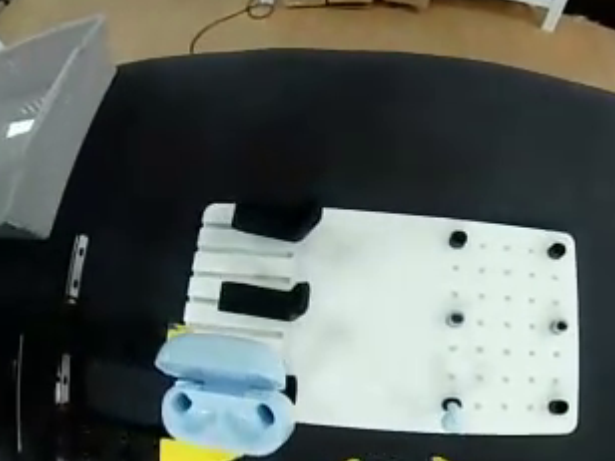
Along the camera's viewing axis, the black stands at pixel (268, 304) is 11 inches out.
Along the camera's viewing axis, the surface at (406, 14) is 58 inches out.
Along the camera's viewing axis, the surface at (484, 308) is 11 inches out.
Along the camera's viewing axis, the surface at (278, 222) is 12 inches out.
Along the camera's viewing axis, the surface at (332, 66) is 16 inches out.
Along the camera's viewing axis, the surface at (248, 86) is 16 inches out.
